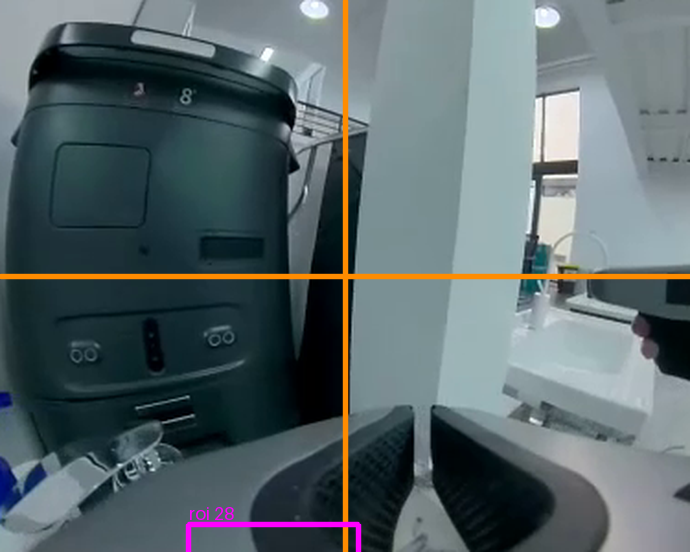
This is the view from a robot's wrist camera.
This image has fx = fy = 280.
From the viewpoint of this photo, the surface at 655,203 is 2596 mm away.
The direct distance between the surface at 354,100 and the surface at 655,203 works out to 6365 mm.
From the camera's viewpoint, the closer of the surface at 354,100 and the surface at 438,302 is the surface at 438,302.
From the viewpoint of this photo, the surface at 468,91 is 288 mm away.
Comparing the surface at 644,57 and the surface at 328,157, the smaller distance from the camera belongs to the surface at 328,157.
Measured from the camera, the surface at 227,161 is 473 mm away.
